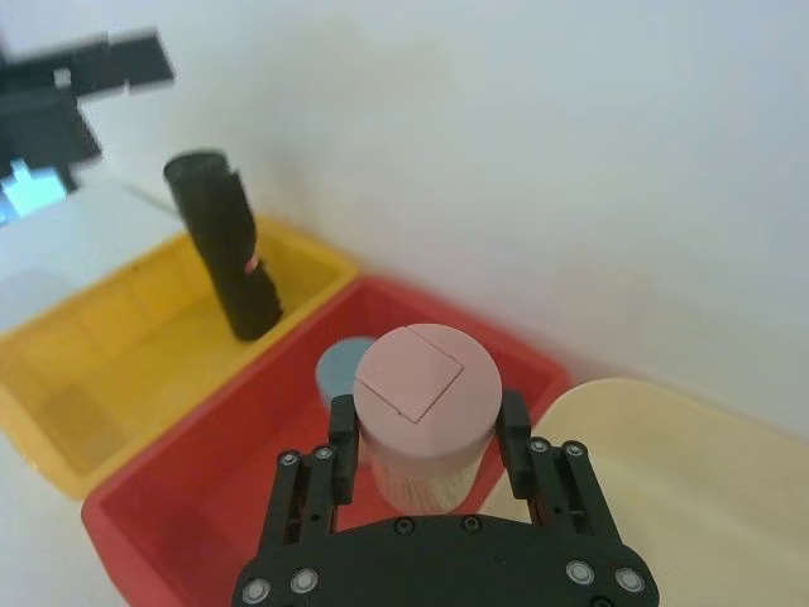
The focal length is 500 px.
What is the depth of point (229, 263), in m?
0.385
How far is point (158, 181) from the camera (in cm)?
60.4
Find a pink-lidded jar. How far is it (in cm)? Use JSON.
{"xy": [427, 386], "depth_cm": 16.3}
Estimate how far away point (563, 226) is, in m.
0.291
